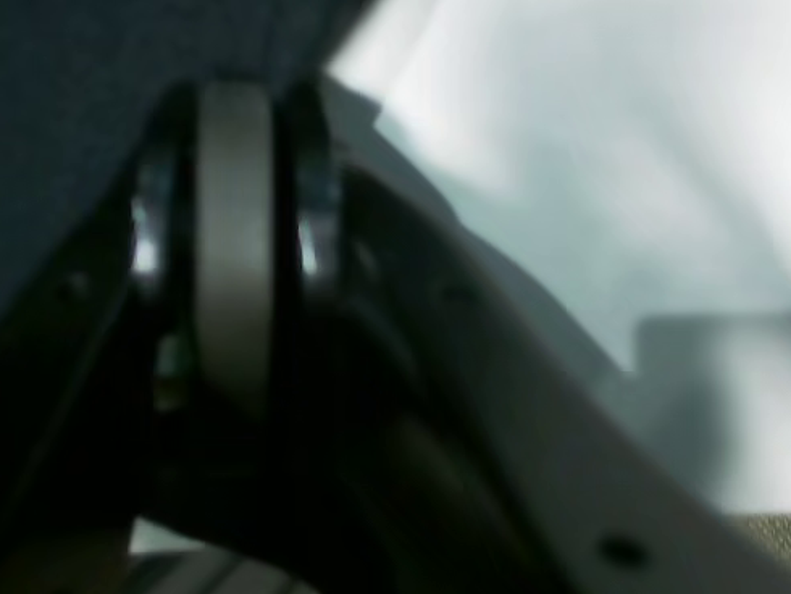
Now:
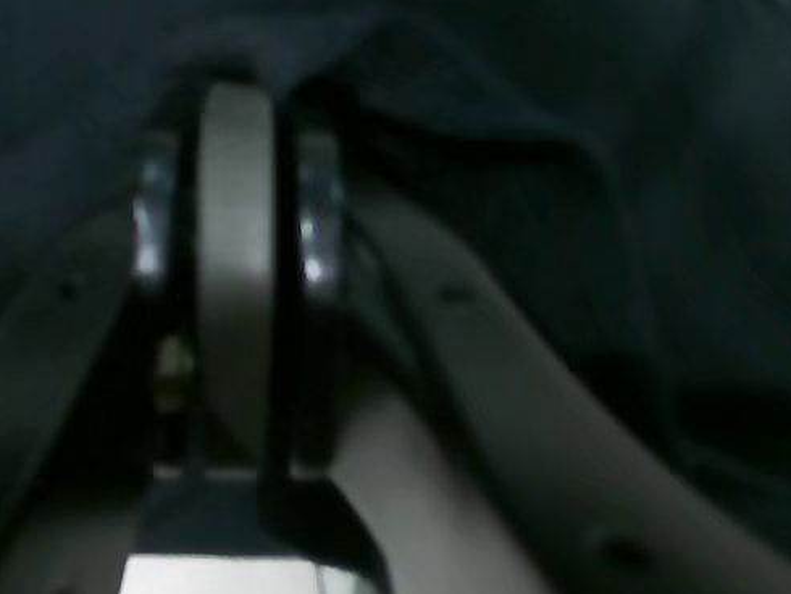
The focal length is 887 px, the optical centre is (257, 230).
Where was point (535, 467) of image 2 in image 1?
on the gripper
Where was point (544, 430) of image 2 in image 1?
on the gripper
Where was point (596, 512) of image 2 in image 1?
on the gripper
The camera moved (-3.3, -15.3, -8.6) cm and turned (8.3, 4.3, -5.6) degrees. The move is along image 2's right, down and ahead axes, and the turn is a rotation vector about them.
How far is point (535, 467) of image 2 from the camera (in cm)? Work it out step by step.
Match in image 1: it moves with the camera, so can't triangulate
Depth: about 6.4 cm
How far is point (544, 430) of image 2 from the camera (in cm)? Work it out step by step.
Match in image 1: it moves with the camera, so can't triangulate
Depth: about 6.7 cm
